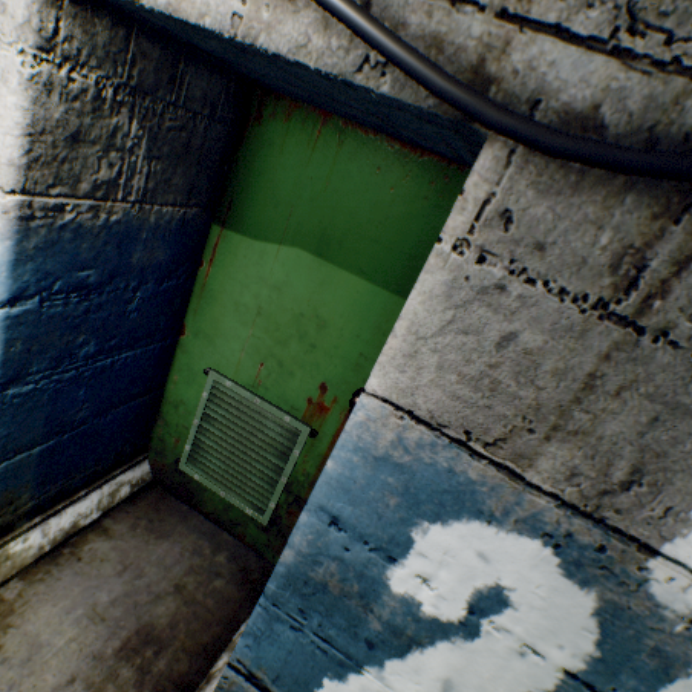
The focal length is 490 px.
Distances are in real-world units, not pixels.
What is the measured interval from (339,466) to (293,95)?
1.42 metres

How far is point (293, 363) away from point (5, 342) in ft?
3.83

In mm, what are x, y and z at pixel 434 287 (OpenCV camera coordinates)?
(159, -106, 958)

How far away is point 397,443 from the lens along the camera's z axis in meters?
1.05

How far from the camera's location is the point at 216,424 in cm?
244

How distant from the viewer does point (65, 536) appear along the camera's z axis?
6.91 feet

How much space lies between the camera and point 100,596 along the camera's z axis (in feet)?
6.47

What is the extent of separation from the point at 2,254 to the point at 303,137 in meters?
1.22

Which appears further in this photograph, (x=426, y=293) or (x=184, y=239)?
(x=184, y=239)

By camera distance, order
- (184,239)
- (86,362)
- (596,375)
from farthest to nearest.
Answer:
1. (184,239)
2. (86,362)
3. (596,375)

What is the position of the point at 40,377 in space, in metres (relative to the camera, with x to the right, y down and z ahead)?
(-1.11, 0.12, 1.65)

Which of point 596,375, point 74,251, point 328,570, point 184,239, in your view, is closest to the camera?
point 596,375

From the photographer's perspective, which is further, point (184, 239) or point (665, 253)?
point (184, 239)

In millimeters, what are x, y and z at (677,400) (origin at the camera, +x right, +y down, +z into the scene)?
(540, 95, 877)

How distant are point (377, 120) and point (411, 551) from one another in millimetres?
1172

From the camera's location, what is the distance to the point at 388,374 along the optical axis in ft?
3.35

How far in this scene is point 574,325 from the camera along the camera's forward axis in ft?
2.95

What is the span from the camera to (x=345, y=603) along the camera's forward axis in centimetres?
117

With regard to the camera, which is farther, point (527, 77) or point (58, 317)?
point (58, 317)

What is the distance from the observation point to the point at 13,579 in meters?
1.86

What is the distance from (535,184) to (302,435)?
166 cm

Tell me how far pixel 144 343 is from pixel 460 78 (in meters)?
1.76

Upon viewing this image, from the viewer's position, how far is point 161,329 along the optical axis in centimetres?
224
